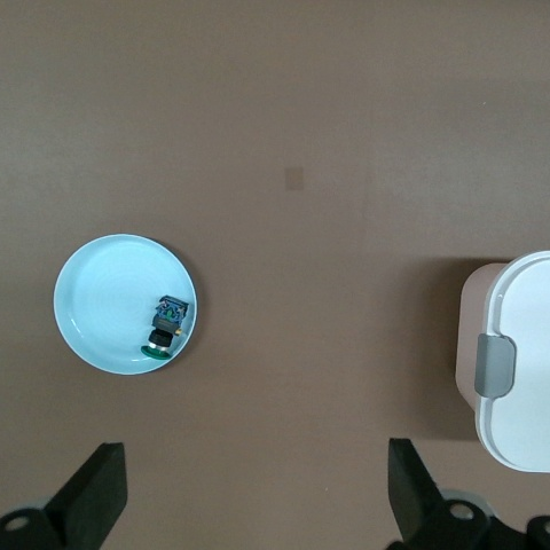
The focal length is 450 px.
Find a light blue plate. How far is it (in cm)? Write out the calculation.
Pixel: (112, 283)
Edges: (54, 304), (196, 304)
Apparent size = 196 - 54 = 142 px
Real size: about 18.1 cm
Distance from the camera = focal length * real size / apparent size = 450 * 18.1 / 142 = 57.4 cm
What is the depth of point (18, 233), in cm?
57.9
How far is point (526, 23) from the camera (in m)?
0.560
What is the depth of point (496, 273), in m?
0.473
